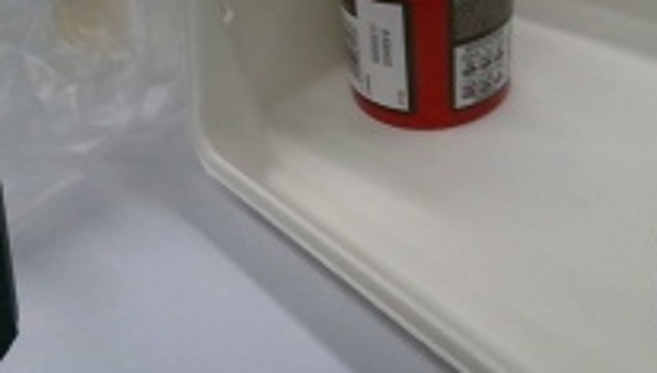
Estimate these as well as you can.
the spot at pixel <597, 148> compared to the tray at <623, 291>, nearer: The tray at <623, 291>
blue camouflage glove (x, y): Blue camouflage glove not visible
